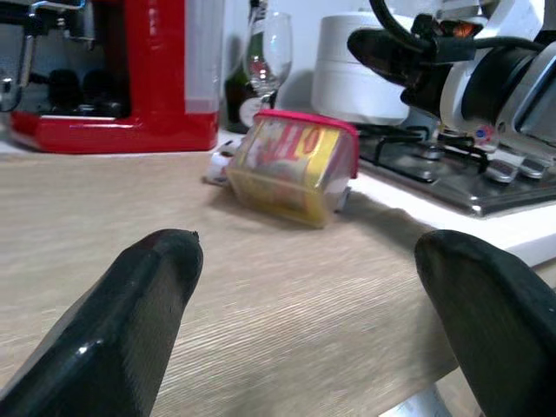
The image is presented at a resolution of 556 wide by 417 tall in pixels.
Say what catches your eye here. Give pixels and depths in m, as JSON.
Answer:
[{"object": "tub", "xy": [292, 169], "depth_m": 0.261}]

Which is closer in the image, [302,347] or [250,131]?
[302,347]

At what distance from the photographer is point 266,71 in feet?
1.89

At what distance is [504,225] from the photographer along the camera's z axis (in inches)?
13.39

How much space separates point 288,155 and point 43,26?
31.1 cm

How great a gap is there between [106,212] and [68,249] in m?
0.06

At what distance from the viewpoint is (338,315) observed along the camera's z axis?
0.19 meters

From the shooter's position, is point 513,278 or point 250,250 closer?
point 513,278

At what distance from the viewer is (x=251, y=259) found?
0.22 meters

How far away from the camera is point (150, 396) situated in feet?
0.23

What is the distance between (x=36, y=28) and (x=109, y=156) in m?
0.15

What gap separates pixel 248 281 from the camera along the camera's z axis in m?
0.20

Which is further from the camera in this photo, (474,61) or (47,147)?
(47,147)

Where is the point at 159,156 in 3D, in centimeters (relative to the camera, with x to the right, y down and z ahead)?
(-15.1, -6.5, 43.2)

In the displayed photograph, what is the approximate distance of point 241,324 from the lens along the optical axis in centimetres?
16.8

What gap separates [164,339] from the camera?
0.08 meters

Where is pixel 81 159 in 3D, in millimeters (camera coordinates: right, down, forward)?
(-223, -56, 388)

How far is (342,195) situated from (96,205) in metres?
0.20
